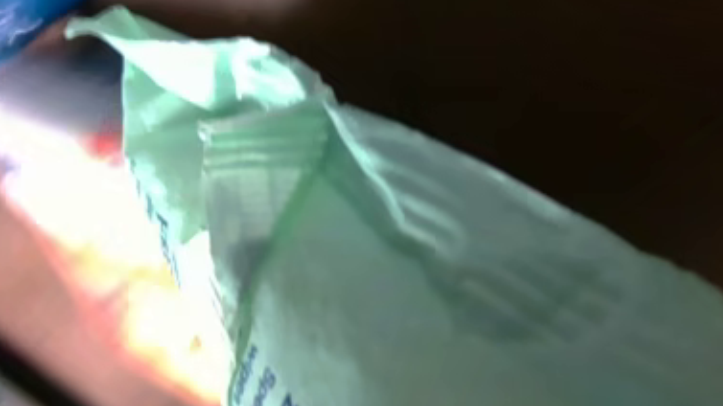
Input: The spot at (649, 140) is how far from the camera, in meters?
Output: Around 0.075 m.
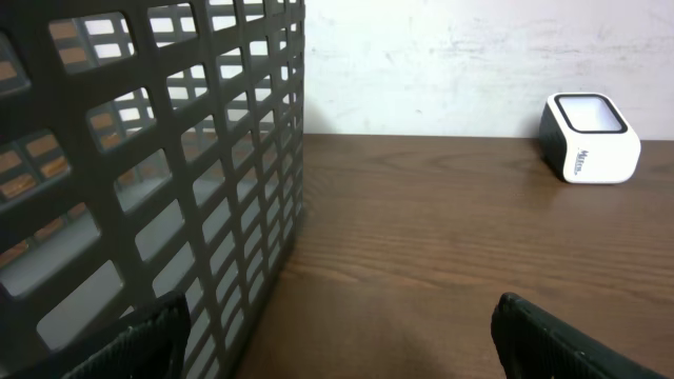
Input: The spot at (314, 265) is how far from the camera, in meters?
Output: Around 0.343 m.
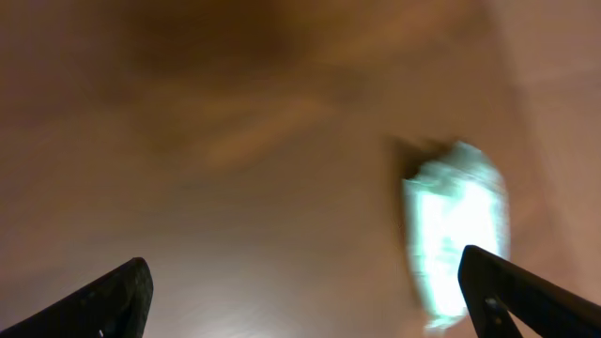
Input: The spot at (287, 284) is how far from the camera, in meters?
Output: Around 0.194 m.
